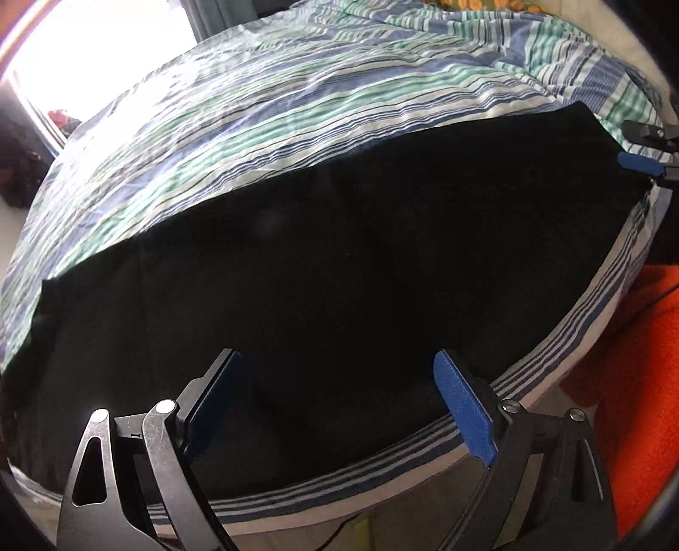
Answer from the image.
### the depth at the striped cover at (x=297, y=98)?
0.257 m

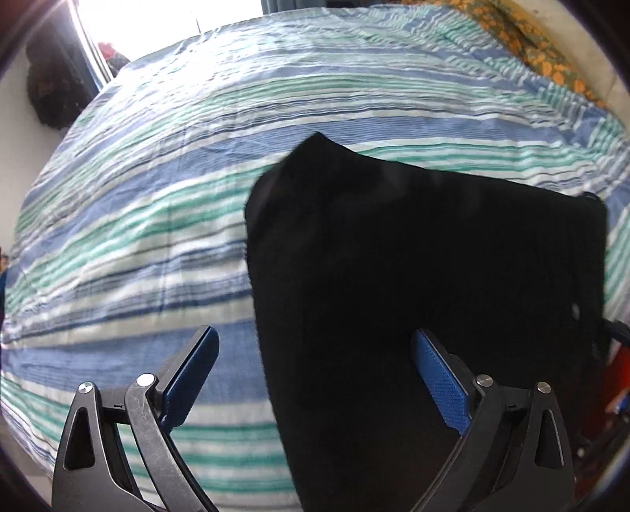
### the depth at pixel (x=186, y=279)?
0.157 m

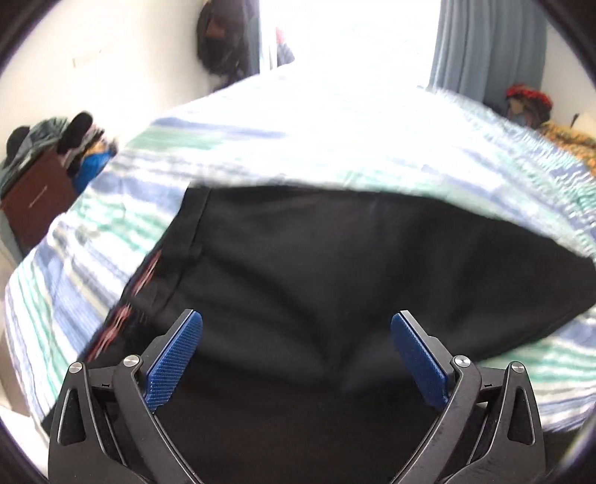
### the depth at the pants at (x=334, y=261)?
0.182 m

